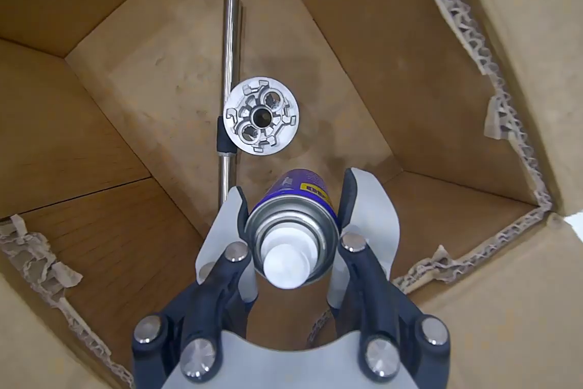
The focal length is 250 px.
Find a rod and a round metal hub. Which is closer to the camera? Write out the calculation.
Rod: pixel (233, 13), depth ≈ 21.9 cm
Round metal hub: pixel (260, 114), depth ≈ 19.1 cm
Compare the depths: 19.1 < 21.9
Answer: round metal hub
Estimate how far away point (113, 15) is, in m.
0.22
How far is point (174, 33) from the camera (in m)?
0.23
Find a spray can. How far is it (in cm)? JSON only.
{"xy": [292, 229], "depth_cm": 9.4}
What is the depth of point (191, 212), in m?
0.27
